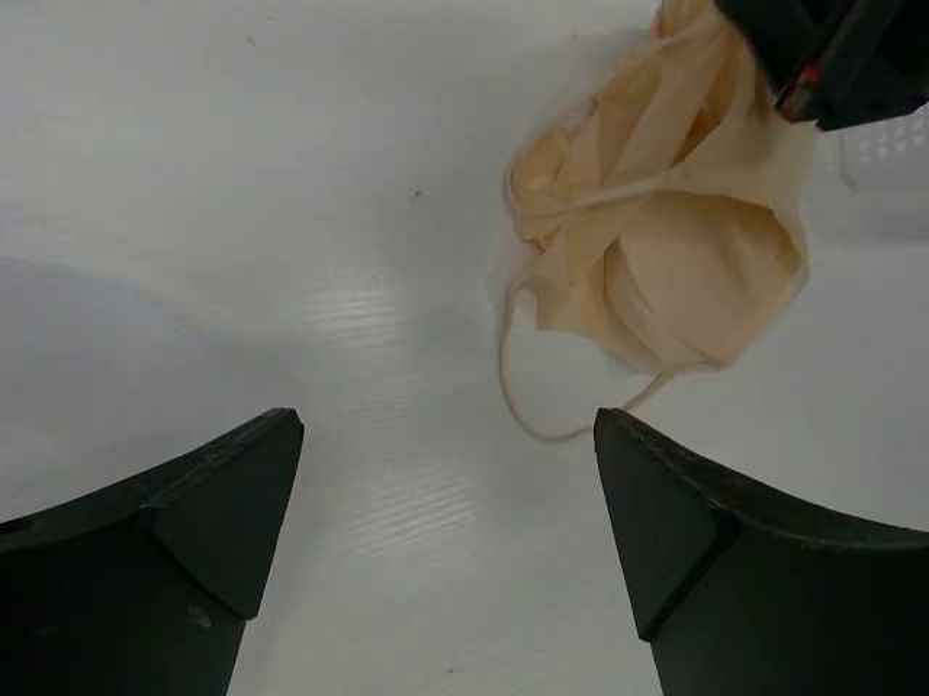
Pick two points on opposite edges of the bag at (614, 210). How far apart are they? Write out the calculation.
Real span ≈ 16.9 cm
Endpoints: (539, 139), (751, 341)
Span in pixels = √((751 − 539)² + (341 − 139)²) = 293 px
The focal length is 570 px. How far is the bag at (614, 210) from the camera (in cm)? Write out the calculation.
Depth = focal length × real span / span in pixels = 570 × 16.9 / 293 = 32.9 cm
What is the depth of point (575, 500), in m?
0.321
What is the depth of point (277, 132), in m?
0.253
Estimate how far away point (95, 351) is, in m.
0.222
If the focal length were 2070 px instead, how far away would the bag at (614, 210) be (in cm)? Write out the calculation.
Depth = focal length × real span / span in pixels = 2070 × 16.9 / 293 = 119.4 cm
